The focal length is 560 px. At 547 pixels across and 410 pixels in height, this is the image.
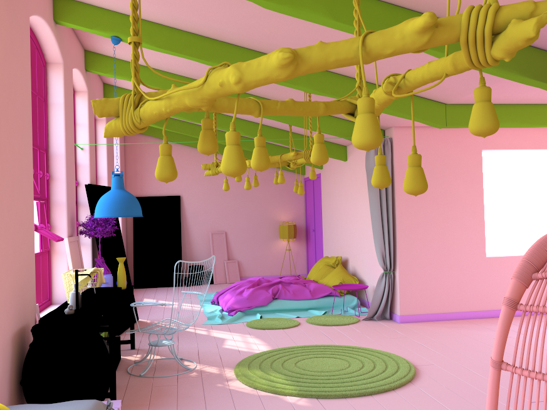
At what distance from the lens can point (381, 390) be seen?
5143mm

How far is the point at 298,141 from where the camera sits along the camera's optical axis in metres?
10.5

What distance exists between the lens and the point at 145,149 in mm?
13625

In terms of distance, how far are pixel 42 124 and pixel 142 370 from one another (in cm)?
299

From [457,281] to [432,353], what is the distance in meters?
2.23

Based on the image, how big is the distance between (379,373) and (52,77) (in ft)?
16.1

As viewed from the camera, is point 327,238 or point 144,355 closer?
point 144,355

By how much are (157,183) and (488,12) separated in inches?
490

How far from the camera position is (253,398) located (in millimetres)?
5077

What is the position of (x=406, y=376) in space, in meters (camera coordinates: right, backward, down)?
(1.31, -5.50, 1.69)

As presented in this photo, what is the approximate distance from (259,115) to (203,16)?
3233 mm

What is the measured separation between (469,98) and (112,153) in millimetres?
7158

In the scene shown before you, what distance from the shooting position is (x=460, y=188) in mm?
8510

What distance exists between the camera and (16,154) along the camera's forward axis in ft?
14.6

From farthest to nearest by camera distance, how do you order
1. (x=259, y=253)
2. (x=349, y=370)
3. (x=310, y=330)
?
1. (x=259, y=253)
2. (x=310, y=330)
3. (x=349, y=370)

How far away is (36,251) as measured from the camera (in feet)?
20.9

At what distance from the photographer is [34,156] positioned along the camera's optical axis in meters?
5.85

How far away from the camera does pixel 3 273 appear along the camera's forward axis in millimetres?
4034

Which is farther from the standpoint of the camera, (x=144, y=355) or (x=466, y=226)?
(x=466, y=226)

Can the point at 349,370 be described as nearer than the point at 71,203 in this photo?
Yes

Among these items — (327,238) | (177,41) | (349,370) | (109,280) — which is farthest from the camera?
(327,238)

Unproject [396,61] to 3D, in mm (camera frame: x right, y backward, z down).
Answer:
(1247, -5672, -1458)

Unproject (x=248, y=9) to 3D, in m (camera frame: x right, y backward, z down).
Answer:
(-0.23, -5.18, -1.83)
